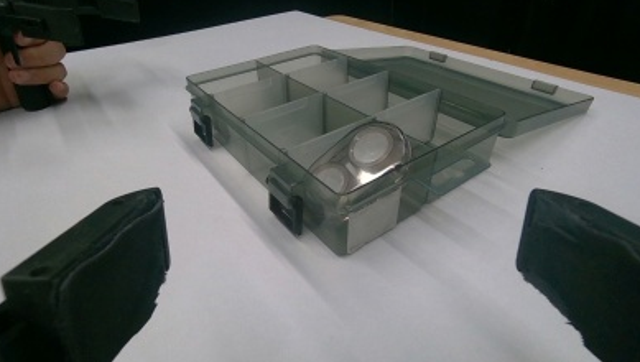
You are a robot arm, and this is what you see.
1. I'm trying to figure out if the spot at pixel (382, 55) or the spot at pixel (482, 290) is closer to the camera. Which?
spot at pixel (482, 290)
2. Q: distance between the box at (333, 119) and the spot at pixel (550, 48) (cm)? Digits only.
129.0
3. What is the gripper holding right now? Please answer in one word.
Nothing
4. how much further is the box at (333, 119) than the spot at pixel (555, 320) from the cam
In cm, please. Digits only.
9.4
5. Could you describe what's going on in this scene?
An open, see-through plastic box with dividers sits on a white surface, with a shiny, rounded object in its near corner. Two dark gripper fingers reach in from the lower left and right. At the upper left, a hand is holding a dark object.
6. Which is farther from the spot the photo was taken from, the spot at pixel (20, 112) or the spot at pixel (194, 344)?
spot at pixel (20, 112)
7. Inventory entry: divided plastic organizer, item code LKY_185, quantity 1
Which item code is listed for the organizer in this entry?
LKY_185
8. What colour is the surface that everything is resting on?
The surface is white.
